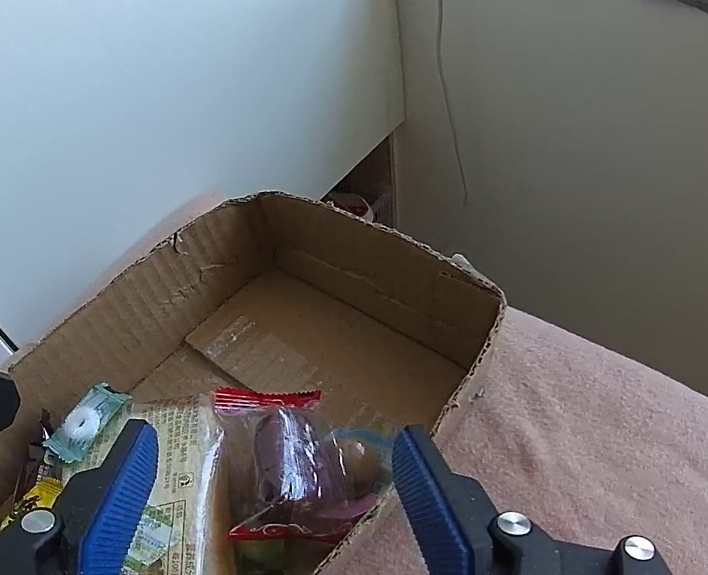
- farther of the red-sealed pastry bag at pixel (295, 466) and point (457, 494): red-sealed pastry bag at pixel (295, 466)
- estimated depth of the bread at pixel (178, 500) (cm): 15.4
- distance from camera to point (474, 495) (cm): 8.6
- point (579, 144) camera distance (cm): 55.1
